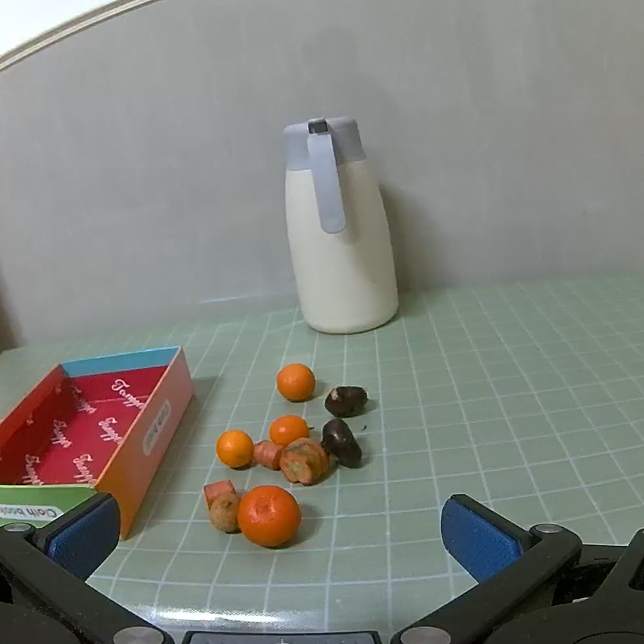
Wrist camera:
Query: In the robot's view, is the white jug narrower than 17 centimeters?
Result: Yes.
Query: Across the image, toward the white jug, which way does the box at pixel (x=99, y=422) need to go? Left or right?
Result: Right.
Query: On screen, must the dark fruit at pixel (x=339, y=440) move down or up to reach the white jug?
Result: Up.
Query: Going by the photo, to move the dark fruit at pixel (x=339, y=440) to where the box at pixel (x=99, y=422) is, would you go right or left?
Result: Left.
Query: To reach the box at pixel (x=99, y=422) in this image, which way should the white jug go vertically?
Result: Down.
